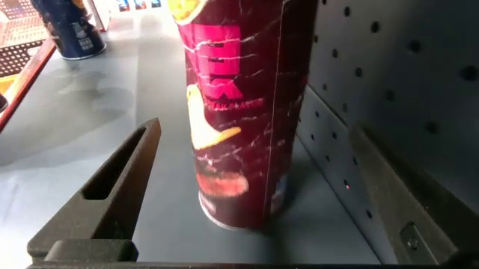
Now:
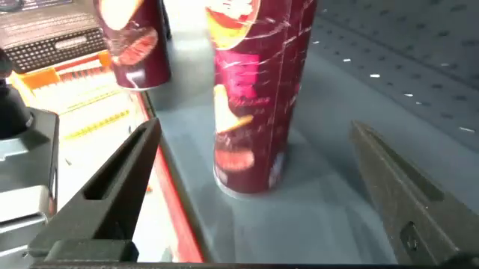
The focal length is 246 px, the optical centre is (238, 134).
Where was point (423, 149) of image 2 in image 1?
out of view
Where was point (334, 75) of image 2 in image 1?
hidden
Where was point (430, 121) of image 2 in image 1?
[375, 251]
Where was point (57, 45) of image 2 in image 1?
[28, 51]
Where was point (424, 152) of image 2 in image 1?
out of view
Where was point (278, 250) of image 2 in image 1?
out of view
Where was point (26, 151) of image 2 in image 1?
out of view
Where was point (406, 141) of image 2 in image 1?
out of view
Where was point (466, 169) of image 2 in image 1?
out of view
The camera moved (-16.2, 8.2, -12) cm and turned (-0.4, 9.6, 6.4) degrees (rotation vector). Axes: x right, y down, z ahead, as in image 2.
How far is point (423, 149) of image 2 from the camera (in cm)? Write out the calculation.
In image 1: out of view, so can't triangulate
Estimated depth ≈ 26.6 cm
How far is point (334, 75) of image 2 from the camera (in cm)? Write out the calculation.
In image 1: hidden, so can't triangulate
Estimated depth ≈ 37.6 cm
